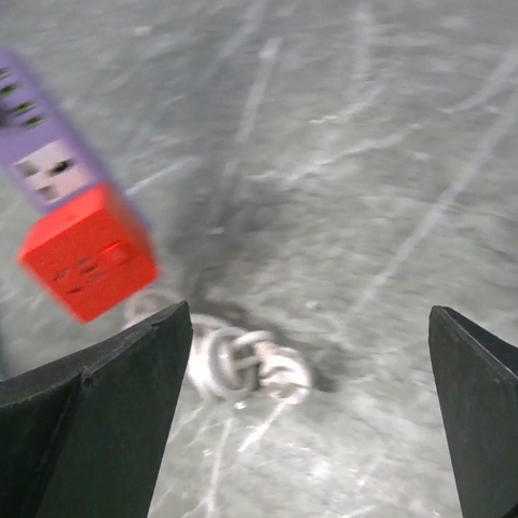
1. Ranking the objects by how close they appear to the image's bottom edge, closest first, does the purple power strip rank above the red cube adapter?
No
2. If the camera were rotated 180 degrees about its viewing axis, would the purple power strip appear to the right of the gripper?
Yes
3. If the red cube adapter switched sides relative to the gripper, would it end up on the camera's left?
No
